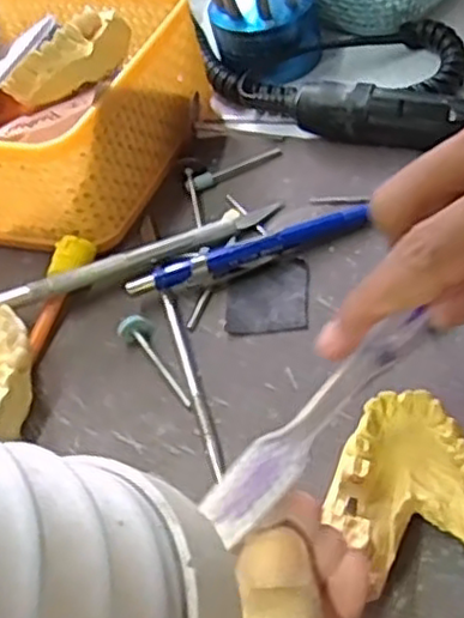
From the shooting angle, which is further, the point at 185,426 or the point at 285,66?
the point at 285,66

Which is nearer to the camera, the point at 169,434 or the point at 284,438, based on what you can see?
the point at 284,438

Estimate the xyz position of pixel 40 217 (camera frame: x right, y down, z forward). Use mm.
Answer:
(-81, -41, 344)

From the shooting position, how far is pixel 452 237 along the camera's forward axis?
0.205 m

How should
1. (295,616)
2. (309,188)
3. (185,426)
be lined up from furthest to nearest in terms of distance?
(309,188) → (185,426) → (295,616)

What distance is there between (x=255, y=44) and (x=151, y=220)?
0.389 ft

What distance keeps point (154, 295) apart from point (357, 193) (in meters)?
0.101

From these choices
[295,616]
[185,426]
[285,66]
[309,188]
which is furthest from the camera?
[285,66]

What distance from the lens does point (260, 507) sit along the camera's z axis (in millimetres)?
184

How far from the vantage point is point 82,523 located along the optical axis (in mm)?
117

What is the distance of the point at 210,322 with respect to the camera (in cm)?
31.8

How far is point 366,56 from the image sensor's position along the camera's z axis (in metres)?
0.409

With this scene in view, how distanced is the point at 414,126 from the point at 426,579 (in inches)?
7.75

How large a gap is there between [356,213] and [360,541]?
0.148 metres

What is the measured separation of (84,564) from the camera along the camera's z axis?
11.3 centimetres

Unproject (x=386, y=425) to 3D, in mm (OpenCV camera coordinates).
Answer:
(49, 36, 247)

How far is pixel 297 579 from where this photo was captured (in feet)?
0.624

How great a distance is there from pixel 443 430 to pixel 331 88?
0.188 m

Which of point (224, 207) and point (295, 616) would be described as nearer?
point (295, 616)

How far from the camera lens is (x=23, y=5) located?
1.380 ft

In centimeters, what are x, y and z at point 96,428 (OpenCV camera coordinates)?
(-4.7, 4.1, 30.0)

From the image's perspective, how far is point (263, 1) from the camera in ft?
1.255
